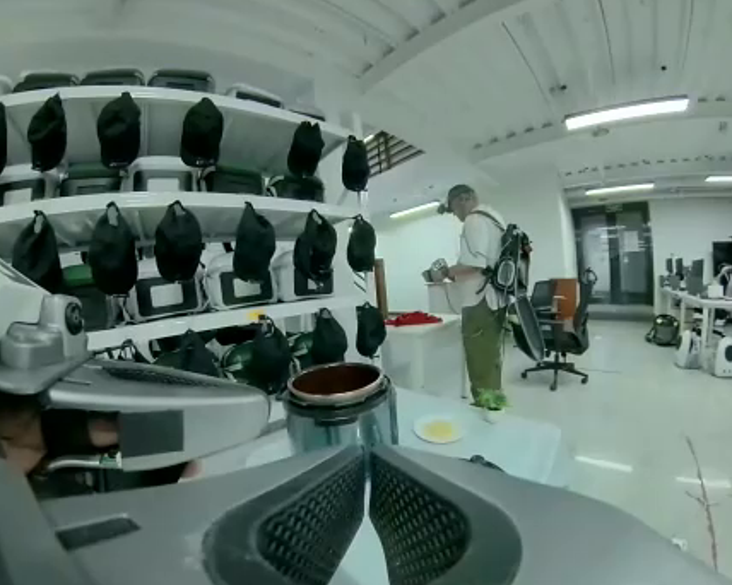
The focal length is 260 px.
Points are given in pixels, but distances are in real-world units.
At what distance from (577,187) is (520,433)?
5.12m

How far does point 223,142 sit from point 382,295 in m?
4.03

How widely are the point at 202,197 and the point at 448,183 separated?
4578 mm

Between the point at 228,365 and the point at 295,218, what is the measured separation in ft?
2.35

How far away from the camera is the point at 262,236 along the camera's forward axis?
83.9 cm

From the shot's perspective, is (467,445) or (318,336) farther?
(318,336)

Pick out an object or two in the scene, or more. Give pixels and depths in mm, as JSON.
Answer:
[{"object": "pot", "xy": [339, 397], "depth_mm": 463}]

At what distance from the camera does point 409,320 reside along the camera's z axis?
1.94 m

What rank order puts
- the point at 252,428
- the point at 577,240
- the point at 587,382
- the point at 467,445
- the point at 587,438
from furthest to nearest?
1. the point at 577,240
2. the point at 587,382
3. the point at 587,438
4. the point at 467,445
5. the point at 252,428

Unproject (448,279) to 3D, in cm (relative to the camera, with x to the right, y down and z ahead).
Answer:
(54.0, -8.9, 164.2)

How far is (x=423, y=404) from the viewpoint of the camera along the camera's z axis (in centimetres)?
81.8

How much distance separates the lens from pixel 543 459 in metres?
0.45

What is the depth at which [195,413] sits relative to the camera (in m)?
0.09

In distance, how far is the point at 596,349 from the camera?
2711mm

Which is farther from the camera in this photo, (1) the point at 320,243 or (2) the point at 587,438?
(2) the point at 587,438

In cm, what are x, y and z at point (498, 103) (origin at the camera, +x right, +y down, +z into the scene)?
(137.3, -201.8, 224.6)

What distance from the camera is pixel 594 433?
4.156ft

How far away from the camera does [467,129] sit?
279.9cm
